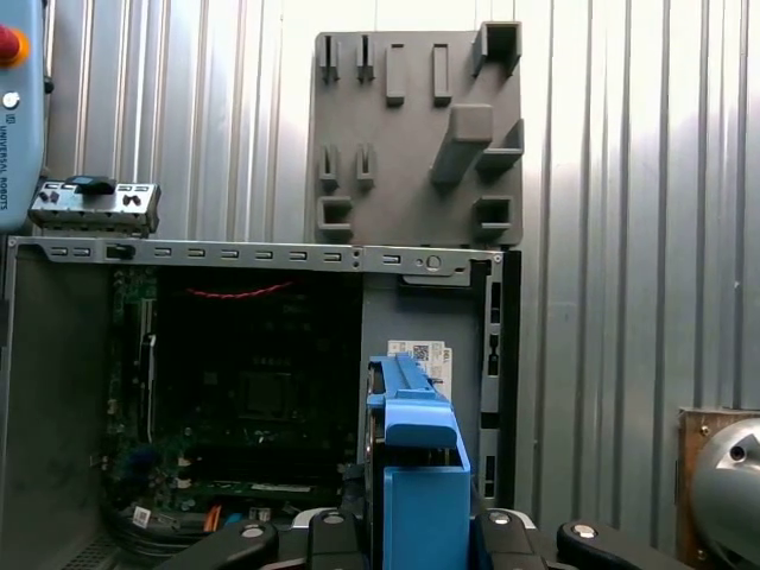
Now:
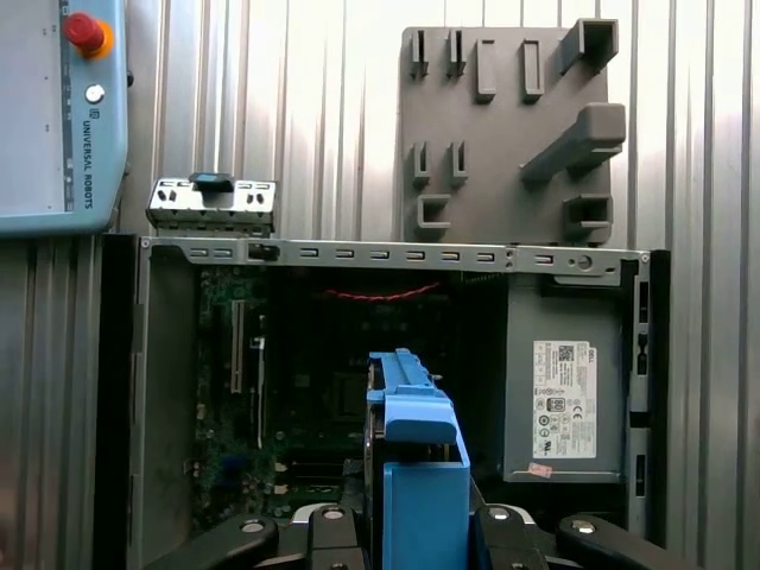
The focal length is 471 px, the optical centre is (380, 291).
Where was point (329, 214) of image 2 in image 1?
[243, 215]
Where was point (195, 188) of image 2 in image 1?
[77, 190]
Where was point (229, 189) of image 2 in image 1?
[109, 191]
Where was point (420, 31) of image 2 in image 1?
[328, 36]
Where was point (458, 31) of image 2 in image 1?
[365, 35]
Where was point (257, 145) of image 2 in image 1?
[175, 148]
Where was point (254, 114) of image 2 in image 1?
[173, 118]
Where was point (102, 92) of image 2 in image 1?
[18, 98]
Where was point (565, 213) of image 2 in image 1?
[474, 214]
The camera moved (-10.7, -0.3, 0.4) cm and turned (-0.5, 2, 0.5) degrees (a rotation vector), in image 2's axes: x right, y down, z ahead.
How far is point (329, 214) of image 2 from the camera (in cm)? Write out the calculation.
Match in image 1: (243, 215)
Lens distortion: small
Corrected for the turn = (243, 215) rotated by (0.5, -2, -0.5) degrees = (224, 211)
Parallax in x = 224 − 329 = -105 px
Pixels from centre = 224 − 380 = -156 px
Depth = (focal length × move right − pixels from centre × move ahead) / parallax = (471 × (-10.7) − (-156) × 0.4) / (-105) = (-5039.7 − (-62.4)) / (-105) = -4977.3 / (-105) = 47.4 cm
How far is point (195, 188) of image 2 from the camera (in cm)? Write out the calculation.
Match in image 1: (77, 190)
Lens distortion: small
Corrected for the turn = (77, 190) rotated by (0.5, -2, -0.5) degrees = (52, 186)
Parallax in x = 52 − 195 = -143 px
Pixels from centre = 52 − 380 = -328 px
Depth = (focal length × move right − pixels from centre × move ahead) / parallax = (471 × (-10.7) − (-328) × 0.4) / (-143) = (-5039.7 − (-131.2)) / (-143) = -4908.5 / (-143) = 34.3 cm
